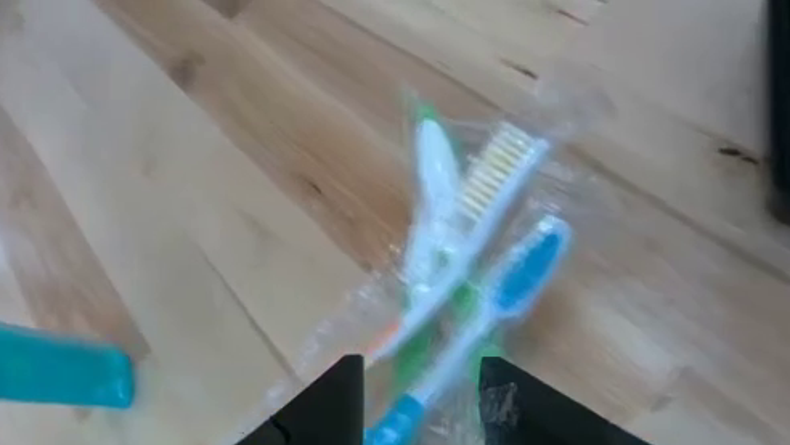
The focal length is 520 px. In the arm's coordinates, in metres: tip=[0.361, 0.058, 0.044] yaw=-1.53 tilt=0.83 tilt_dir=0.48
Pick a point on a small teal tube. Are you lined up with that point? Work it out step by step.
Small teal tube: pixel (10, 363)
Where the gripper would land if it went straight down: (487, 412)
Gap right in the image ≈ -0.146 m
Gap up in the image ≈ 0.016 m
Image right, in the arm's axes = (cos(yaw), sin(yaw)) = (cos(-1.53), sin(-1.53)) = (0.041, -0.999)
Image up, in the arm's axes = (-sin(yaw), cos(yaw)) = (0.999, 0.041)
Move = gap right * image right + gap up * image up = -0.146 * (0.041, -0.999) + 0.016 * (0.999, 0.041) = (0.010, 0.147) m
Goal = tip + move = (0.361, 0.058) + (0.010, 0.147) = (0.371, 0.205) m
Length of the move = sqrt(0.010^2 + 0.147^2) = 0.147 m
Lined up (within 0.02 m)? 0.147 >= 0.02, so no
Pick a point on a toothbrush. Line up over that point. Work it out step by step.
Toothbrush: pixel (521, 277)
Where the gripper would land if it went straight down: (487, 412)
Gap right in the image ≈ 0.015 m
Gap up in the image ≈ 0.034 m
Image right, in the arm's axes = (cos(yaw), sin(yaw)) = (cos(-1.53), sin(-1.53)) = (0.041, -0.999)
Image up, in the arm's axes = (-sin(yaw), cos(yaw)) = (0.999, 0.041)
Move = gap right * image right + gap up * image up = 0.015 * (0.041, -0.999) + 0.034 * (0.999, 0.041) = (0.035, -0.014) m
Goal = tip + move = (0.361, 0.058) + (0.035, -0.014) = (0.396, 0.044) m
Length of the move = sqrt(0.035^2 + (-0.014)^2) = 0.038 m
Lined up to begin with (within 0.02 m)? 0.038 >= 0.02, so no
